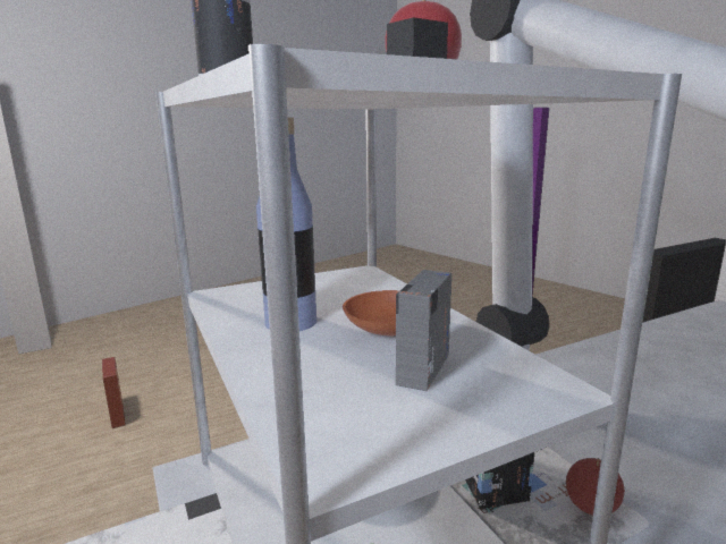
Prompt: I'd like the distance from the camera to the box at (422, 329). Use cm.
Response: 43 centimetres

Prompt: how much deeper in the frame is the surface at (590, 18) than the block at (418, 37)
Use cm.
Response: 34 centimetres

Prompt: Would the surface at (588, 78) be farther from the viewpoint than the surface at (237, 338)?
Response: no

Prompt: quick q: the surface at (254, 481) under 30 centimetres from the cam?
Response: no

Prompt: Report the depth value at the surface at (469, 486). Use cm.
Response: 71 centimetres

